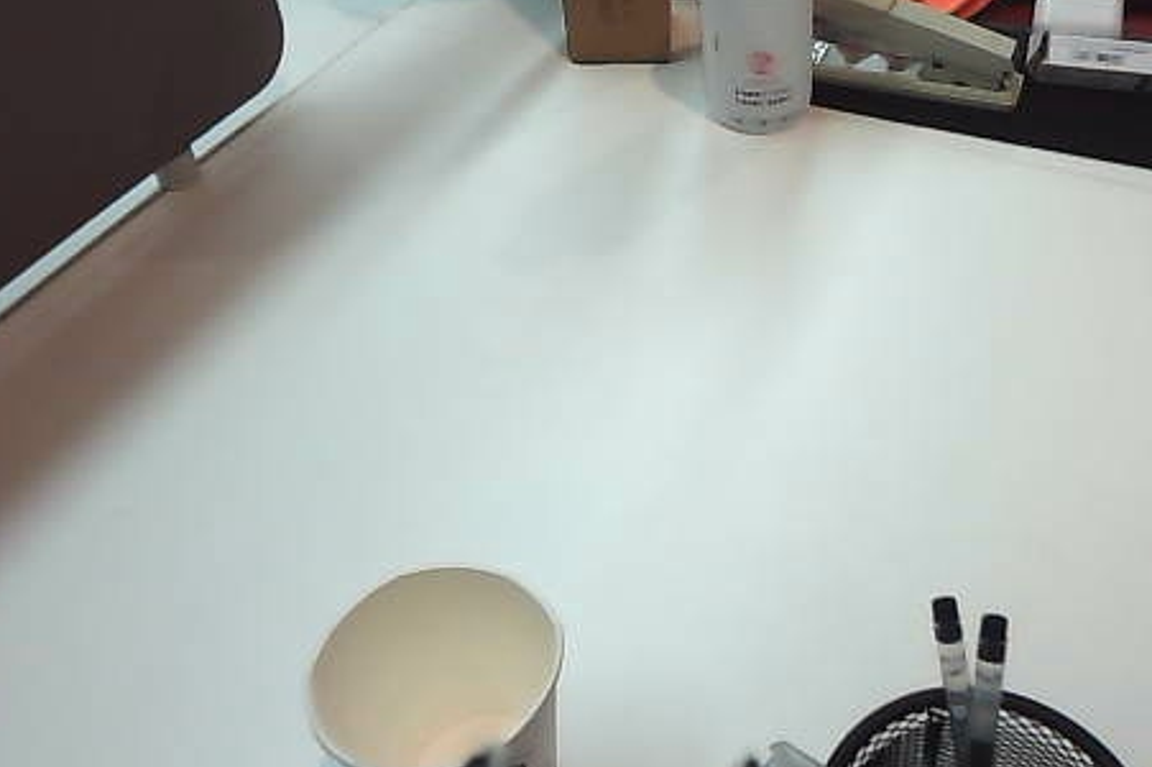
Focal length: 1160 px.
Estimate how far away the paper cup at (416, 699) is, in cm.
34.6
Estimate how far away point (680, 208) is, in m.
0.65
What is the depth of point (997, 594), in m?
0.47
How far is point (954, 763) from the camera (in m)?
0.33
